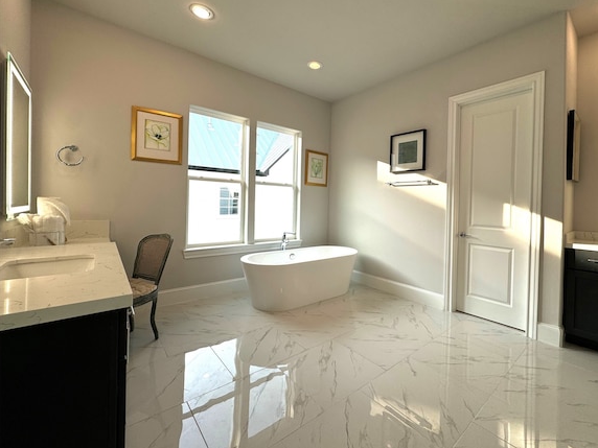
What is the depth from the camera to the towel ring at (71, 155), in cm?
241.4
